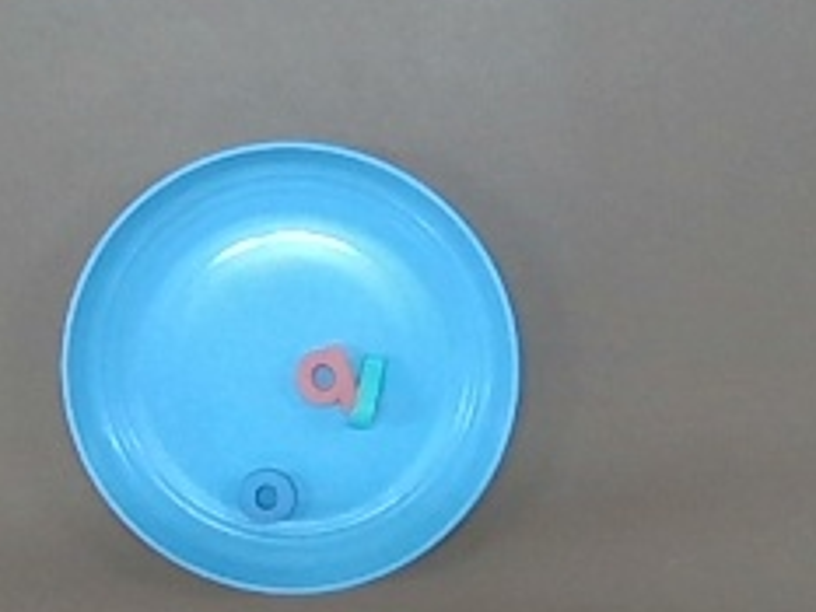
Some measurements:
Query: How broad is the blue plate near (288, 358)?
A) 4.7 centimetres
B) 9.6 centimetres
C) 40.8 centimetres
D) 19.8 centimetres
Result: D)
